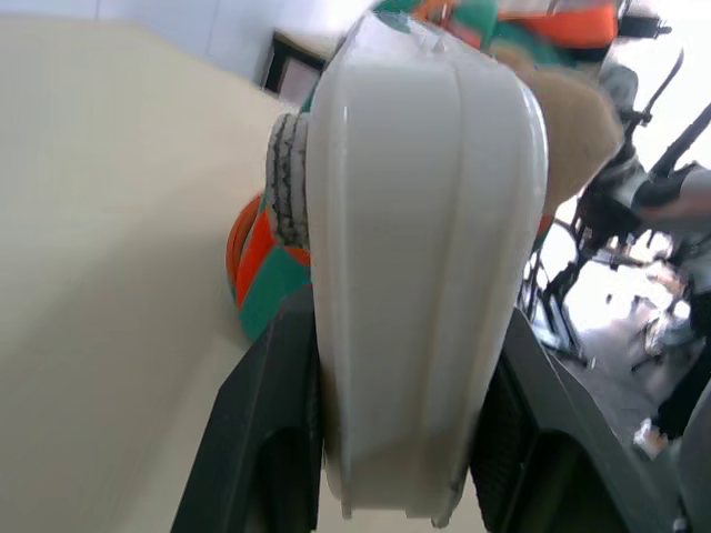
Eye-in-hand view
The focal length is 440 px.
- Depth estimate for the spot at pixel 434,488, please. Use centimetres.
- 6.9 cm.
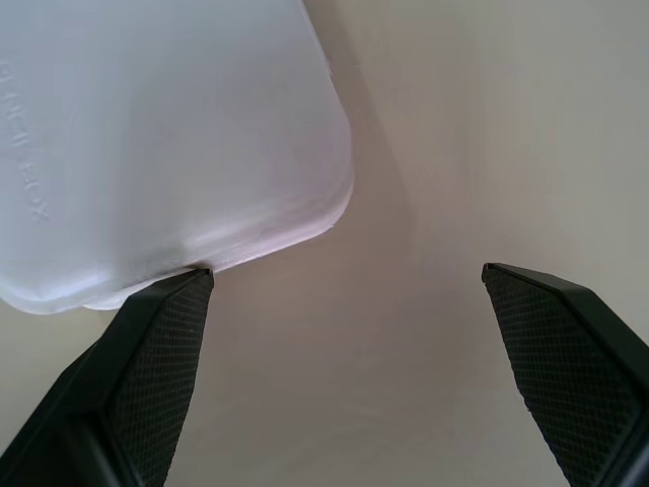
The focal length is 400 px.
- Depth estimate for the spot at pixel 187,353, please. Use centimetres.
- 7.8 cm.
